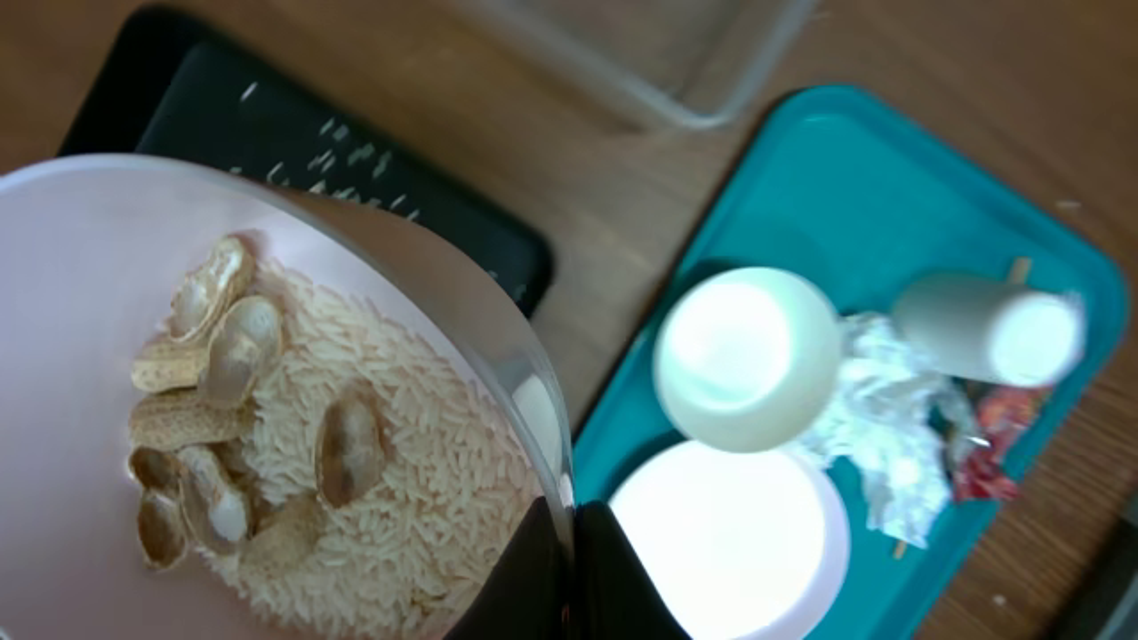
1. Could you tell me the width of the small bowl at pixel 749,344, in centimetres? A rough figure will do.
12 cm
